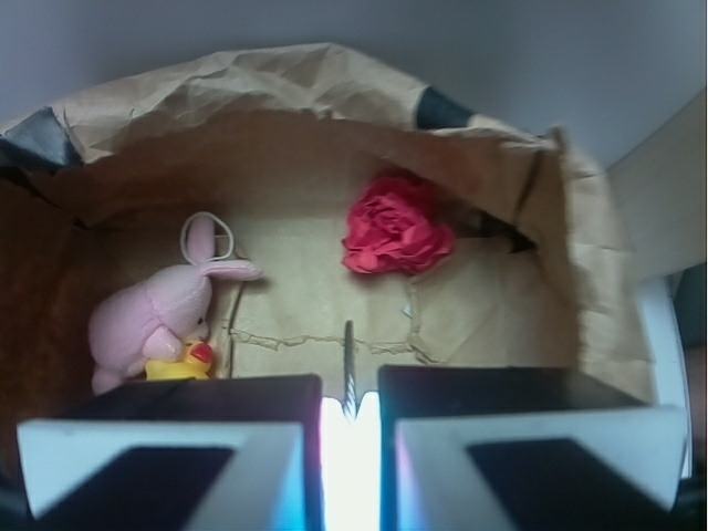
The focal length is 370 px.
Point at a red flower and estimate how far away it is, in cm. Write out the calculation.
Position in the image: (397, 227)
Endpoints: (349, 224), (446, 226)
Size in the image = √((446 − 349)² + (226 − 224)²) = 97 px
True size ≈ 5.1 cm
Distance from the camera = focal length × true size ÷ size in the image = 370 × 5.1 ÷ 97 = 19.5 cm
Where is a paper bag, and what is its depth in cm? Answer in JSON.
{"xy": [300, 83], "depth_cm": 14.0}
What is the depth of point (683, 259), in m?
0.174
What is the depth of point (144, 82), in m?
0.124
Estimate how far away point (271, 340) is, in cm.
20.0
